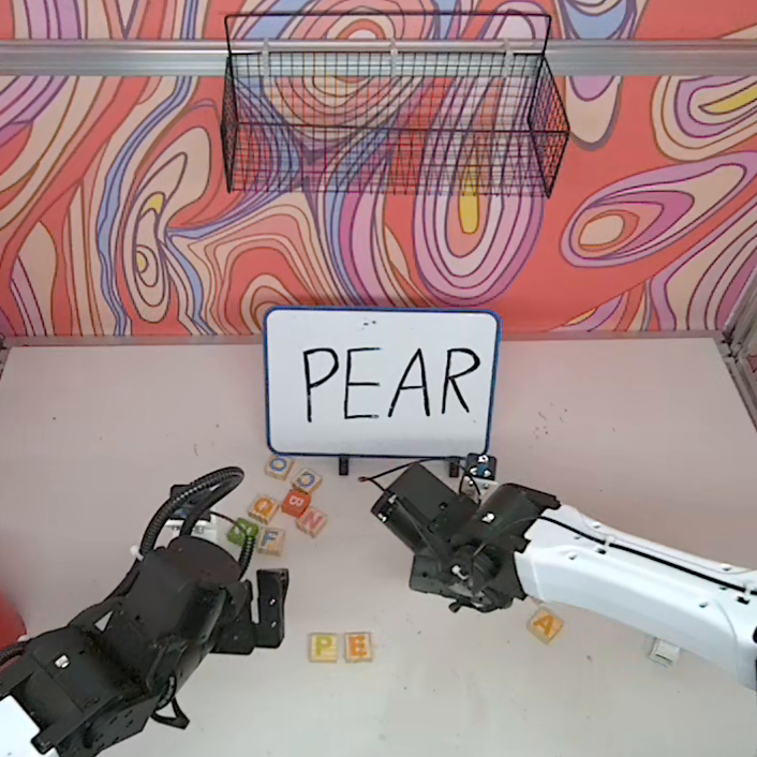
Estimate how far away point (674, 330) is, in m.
1.276
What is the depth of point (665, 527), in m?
1.024
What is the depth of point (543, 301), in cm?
122.0
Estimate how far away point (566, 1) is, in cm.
89.5
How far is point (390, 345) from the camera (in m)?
0.998
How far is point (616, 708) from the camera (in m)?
0.868
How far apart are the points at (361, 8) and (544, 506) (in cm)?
62.2
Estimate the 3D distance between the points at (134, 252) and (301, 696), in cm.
66.0
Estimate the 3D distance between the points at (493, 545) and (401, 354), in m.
0.445
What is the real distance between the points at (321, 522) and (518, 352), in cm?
42.8
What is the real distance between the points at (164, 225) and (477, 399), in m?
0.502
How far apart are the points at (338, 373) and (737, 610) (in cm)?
60.7
